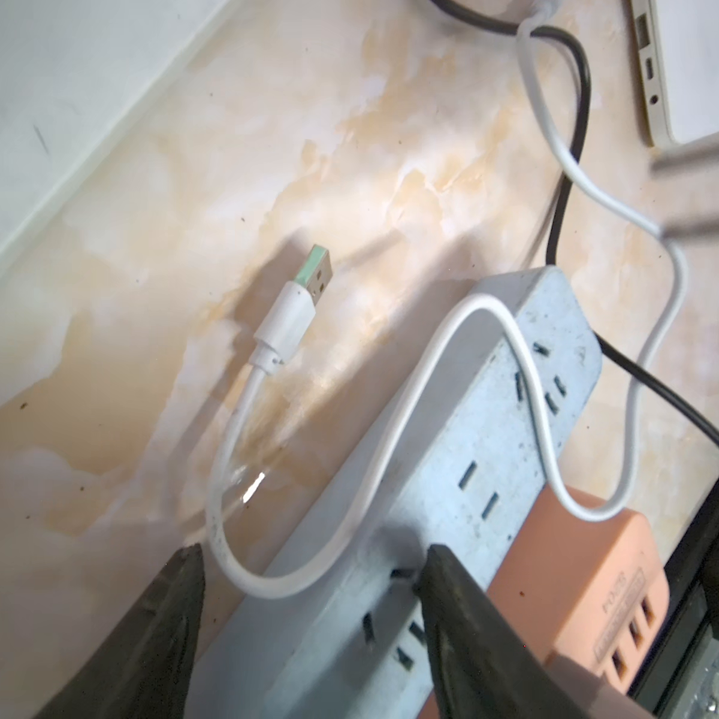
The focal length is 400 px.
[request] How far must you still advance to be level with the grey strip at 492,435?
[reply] The grey strip at 492,435 is 2.3 centimeters ahead.
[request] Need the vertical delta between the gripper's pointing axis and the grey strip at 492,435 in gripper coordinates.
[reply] Should be 2.0 centimeters up.
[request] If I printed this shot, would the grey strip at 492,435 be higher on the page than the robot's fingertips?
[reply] Yes.
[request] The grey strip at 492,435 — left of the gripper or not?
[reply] no
